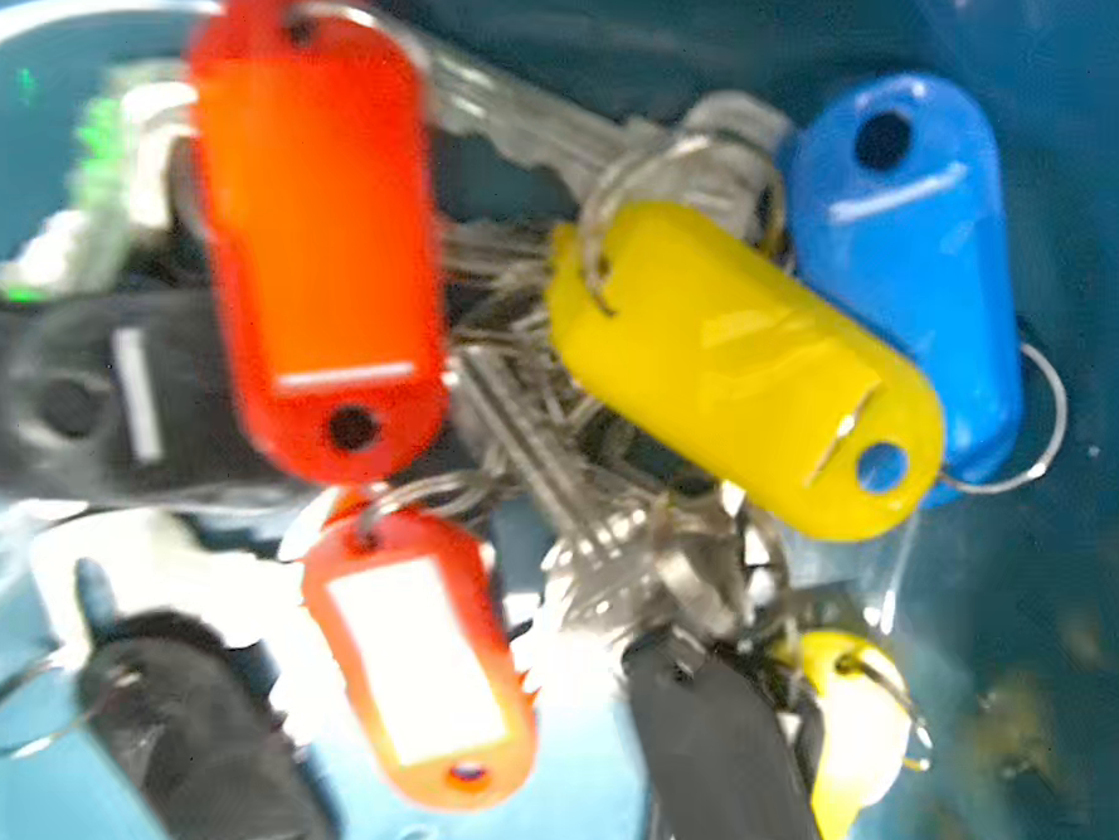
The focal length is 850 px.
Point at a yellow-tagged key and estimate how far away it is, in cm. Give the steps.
Pixel: (749, 375)
Edges: (555, 242), (923, 495)
Span in the image = sqrt((923 - 555)^2 + (495 - 242)^2) = 447 px
Physical span ≈ 4.9 cm
Depth = focal length * physical span / span in the image = 850 * 4.9 / 447 = 9.3 cm
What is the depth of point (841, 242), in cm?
9.2
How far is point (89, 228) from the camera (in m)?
0.095
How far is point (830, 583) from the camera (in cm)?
11.5
